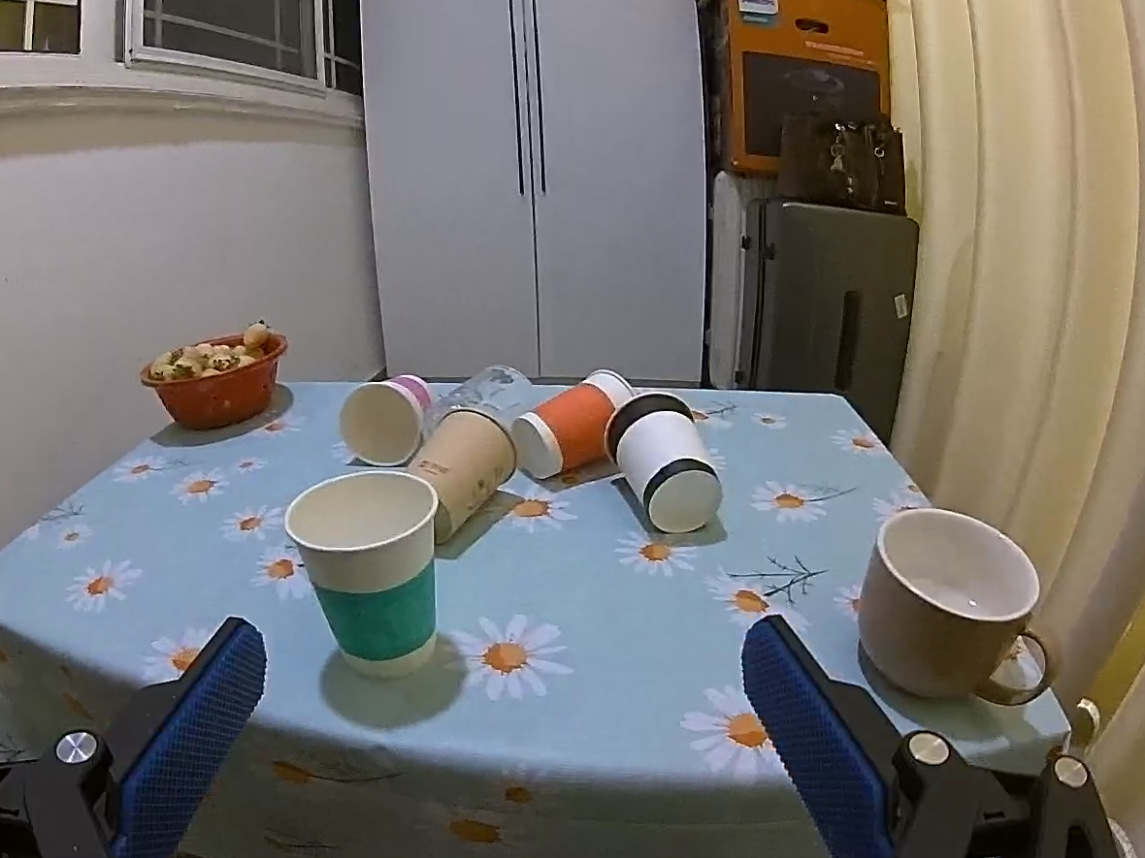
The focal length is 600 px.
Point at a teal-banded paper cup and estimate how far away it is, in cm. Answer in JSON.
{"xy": [379, 606], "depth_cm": 26.9}
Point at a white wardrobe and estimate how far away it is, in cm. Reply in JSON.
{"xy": [531, 42], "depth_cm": 139.7}
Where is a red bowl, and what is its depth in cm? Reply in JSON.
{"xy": [207, 400], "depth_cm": 59.4}
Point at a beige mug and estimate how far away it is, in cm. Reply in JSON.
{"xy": [951, 588], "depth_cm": 26.4}
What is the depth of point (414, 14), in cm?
140.3
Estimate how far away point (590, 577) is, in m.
0.365
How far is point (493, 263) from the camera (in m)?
1.720
